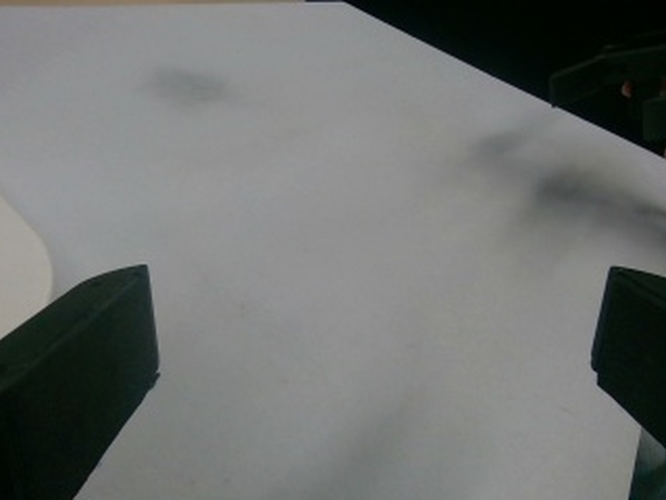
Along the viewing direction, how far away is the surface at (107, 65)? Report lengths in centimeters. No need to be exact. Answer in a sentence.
Seen from the camera, the surface at (107, 65) lies at a depth of 32 centimeters.
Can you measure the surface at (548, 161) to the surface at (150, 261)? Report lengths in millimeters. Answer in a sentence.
The actual distance between the surface at (548, 161) and the surface at (150, 261) is close to 359 millimeters.
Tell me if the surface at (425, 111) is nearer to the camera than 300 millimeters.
No
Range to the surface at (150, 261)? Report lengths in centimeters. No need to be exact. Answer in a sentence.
The surface at (150, 261) sits 21 centimeters from the camera.
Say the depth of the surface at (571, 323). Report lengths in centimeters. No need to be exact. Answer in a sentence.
The surface at (571, 323) appears at a camera distance of 25 centimeters.
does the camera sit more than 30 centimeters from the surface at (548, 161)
Yes
